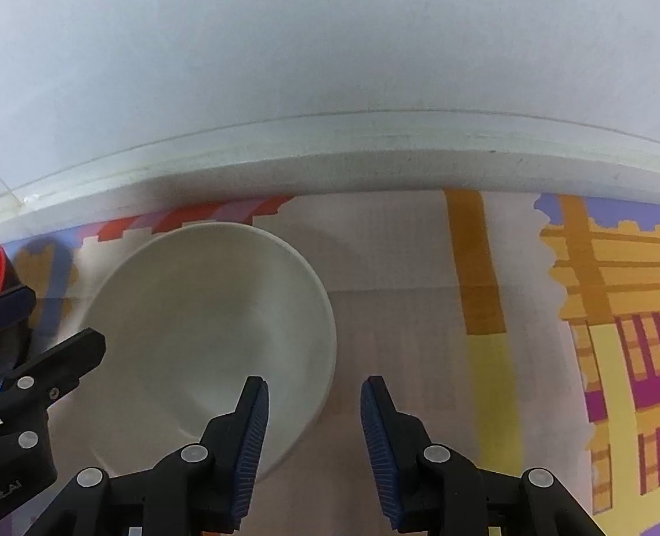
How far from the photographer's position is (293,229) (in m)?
0.216

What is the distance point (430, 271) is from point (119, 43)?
22.0 cm

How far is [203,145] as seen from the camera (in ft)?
0.690

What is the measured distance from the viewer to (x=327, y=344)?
133 millimetres

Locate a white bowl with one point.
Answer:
(205,321)

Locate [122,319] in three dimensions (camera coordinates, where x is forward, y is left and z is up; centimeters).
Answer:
(16.3, 10.8, -2.6)

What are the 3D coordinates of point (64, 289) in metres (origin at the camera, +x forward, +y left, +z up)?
(0.218, 0.203, -0.013)

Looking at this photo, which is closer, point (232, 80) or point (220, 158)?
point (232, 80)

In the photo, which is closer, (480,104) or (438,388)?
(438,388)

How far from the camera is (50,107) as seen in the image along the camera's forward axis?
16.3 centimetres

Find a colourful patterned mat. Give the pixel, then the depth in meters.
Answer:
[425,297], 0.193 meters

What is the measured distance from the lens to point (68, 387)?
106 mm

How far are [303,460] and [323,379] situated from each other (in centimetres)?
5.9

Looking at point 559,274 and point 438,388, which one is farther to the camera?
point 559,274

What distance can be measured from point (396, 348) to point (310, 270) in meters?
0.067

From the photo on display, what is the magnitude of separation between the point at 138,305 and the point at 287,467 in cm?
11.3

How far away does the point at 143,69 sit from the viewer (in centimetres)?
16.0

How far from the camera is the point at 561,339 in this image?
17.3 centimetres

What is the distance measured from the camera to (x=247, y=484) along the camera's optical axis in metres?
0.075

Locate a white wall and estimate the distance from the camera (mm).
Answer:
(309, 36), 156 mm
